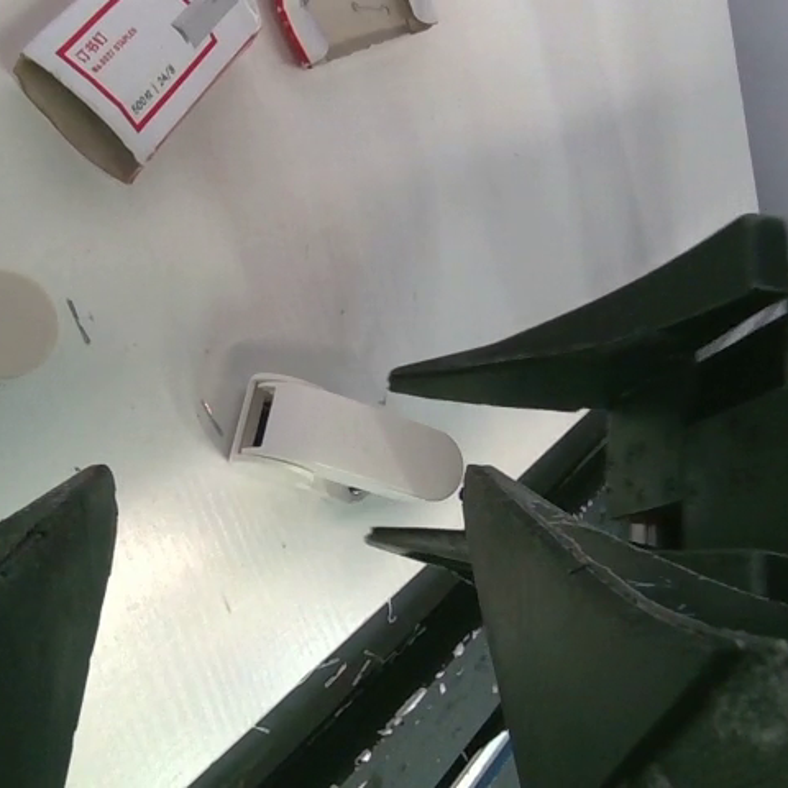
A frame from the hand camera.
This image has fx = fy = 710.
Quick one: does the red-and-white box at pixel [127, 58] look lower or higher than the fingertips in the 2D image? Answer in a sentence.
The red-and-white box at pixel [127, 58] is higher in the 2D image.
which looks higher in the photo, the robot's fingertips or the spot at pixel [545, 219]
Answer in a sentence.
The spot at pixel [545, 219] is higher in the photo.
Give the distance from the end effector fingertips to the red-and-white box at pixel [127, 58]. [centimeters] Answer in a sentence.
The straight-line distance between the gripper tips and the red-and-white box is 11.5 cm.
